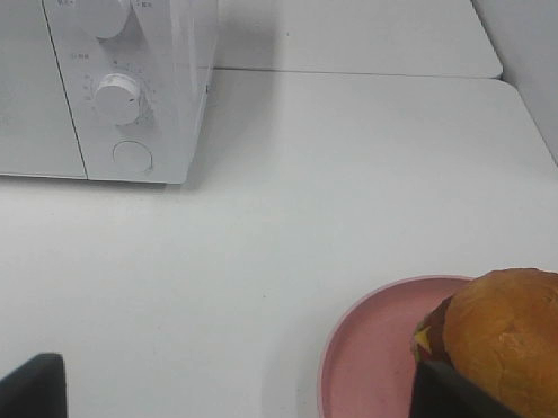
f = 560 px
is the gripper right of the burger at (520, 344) No.
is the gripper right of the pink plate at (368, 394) No.
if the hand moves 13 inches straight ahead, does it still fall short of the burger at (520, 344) No.
